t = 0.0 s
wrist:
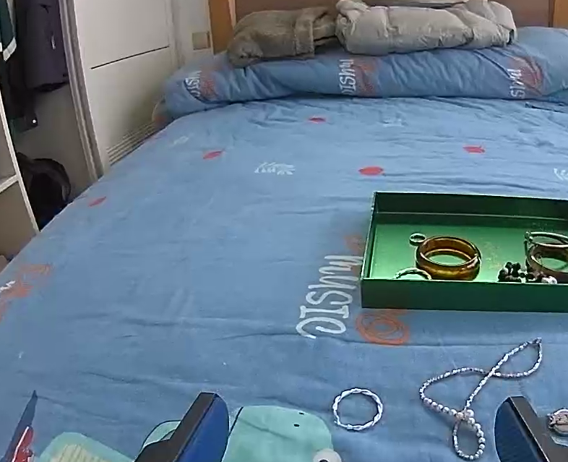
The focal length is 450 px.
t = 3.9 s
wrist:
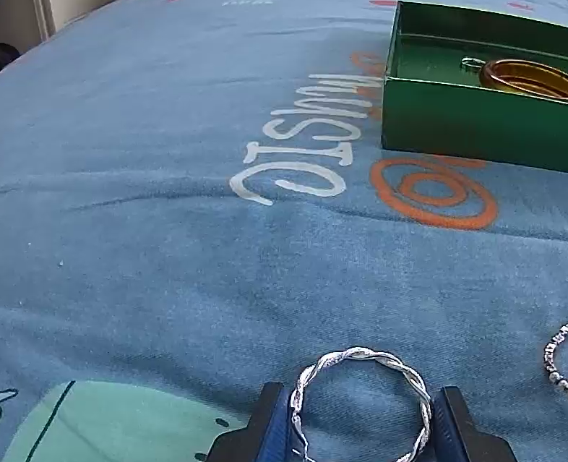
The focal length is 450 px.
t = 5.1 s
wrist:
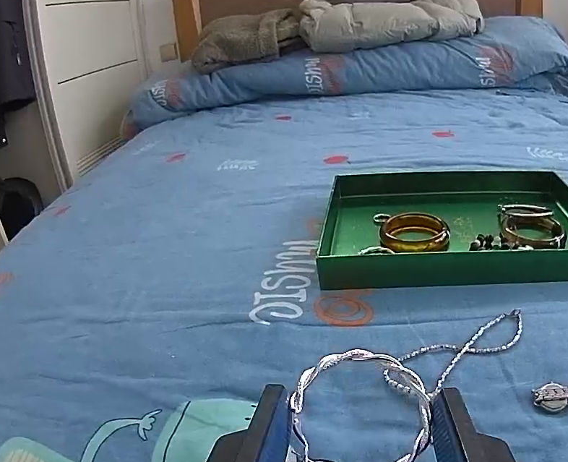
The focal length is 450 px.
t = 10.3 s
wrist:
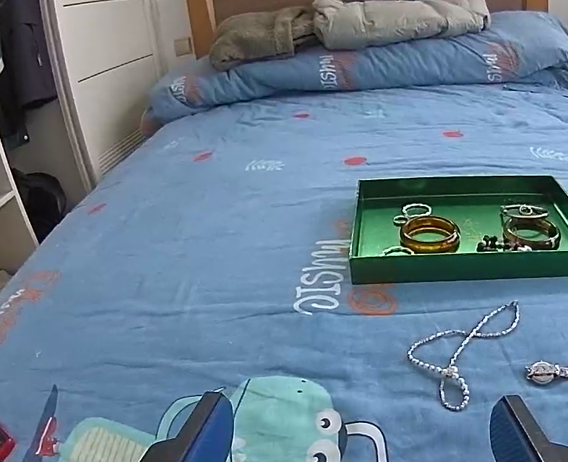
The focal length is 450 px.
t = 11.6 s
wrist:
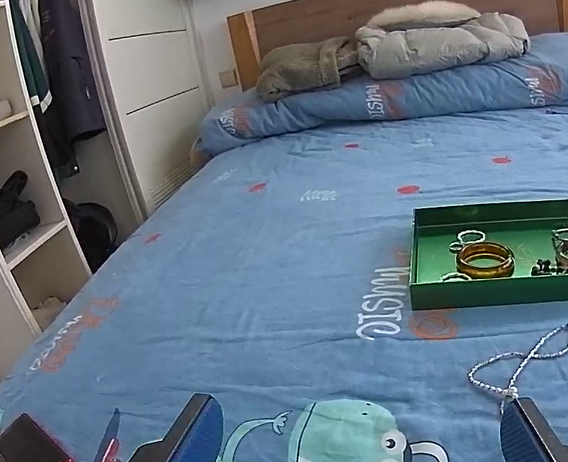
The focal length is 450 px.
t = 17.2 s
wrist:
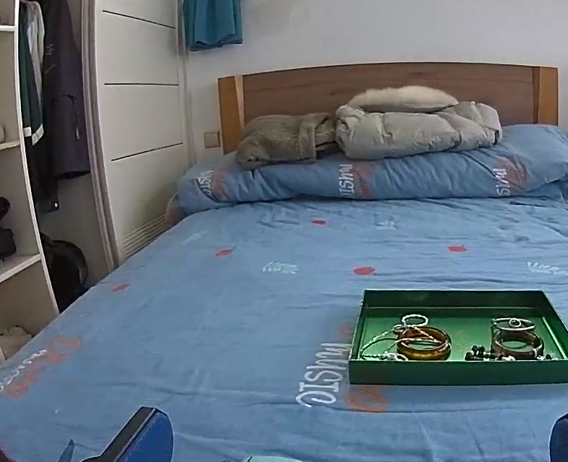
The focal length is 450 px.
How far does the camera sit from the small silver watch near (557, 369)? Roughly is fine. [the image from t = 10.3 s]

32 cm.

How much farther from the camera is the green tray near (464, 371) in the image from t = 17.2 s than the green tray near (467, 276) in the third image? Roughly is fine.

10 cm.

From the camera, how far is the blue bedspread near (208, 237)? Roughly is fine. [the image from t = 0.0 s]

63 cm.

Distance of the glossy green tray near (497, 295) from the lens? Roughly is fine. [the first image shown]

39 cm.

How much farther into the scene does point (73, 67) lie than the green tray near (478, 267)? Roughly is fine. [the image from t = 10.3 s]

97 cm.

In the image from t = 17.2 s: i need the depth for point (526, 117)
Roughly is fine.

174 cm.

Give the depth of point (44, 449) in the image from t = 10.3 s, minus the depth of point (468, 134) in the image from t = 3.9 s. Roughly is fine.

19 cm.

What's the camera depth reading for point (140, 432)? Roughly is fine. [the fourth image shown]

37 cm.

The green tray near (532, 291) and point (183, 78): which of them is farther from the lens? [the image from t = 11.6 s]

Point (183, 78).

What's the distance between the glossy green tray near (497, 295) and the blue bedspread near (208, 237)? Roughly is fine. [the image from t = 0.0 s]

40 cm.

